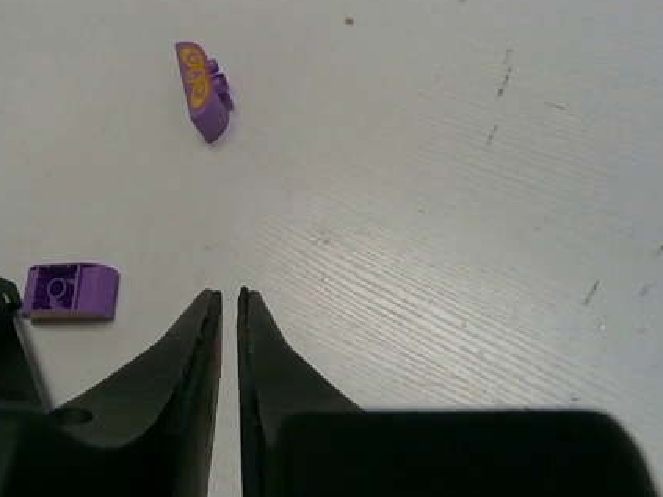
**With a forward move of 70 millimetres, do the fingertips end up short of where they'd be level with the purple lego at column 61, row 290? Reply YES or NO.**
YES

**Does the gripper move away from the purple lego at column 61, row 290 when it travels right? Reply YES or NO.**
YES

